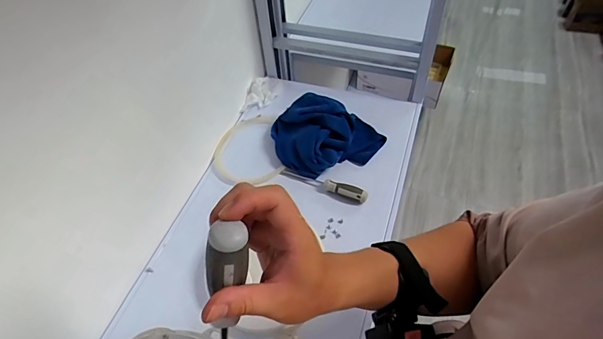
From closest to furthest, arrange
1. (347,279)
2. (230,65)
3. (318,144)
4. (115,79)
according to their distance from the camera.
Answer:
(347,279) → (115,79) → (318,144) → (230,65)

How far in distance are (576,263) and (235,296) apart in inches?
9.55

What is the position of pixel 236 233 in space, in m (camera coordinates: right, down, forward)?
(-0.045, 0.044, 0.263)

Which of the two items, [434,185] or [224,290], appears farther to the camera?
[434,185]

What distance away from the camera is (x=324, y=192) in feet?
2.558

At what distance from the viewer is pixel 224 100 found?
908 millimetres

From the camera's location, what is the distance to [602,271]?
0.848ft

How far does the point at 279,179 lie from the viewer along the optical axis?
820 mm

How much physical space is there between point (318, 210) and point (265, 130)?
251 mm

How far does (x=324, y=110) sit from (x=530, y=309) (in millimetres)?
592

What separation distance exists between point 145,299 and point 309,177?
383 millimetres

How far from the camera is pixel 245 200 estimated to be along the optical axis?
0.267 meters

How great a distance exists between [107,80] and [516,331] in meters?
0.666

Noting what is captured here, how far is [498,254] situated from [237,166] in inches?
22.76

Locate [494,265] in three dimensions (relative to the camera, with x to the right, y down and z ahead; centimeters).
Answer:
(19.3, 9.5, 38.2)

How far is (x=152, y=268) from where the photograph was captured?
2.304 feet

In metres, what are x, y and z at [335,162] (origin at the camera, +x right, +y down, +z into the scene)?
(0.073, -0.015, 0.823)

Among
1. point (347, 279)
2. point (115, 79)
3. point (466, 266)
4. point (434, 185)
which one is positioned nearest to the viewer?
point (347, 279)

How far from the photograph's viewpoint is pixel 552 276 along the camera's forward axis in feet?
0.916

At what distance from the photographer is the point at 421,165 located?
204.2 centimetres

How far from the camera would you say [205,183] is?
83.2 centimetres

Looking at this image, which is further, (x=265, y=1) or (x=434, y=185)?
(x=434, y=185)

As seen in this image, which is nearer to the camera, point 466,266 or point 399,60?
point 466,266
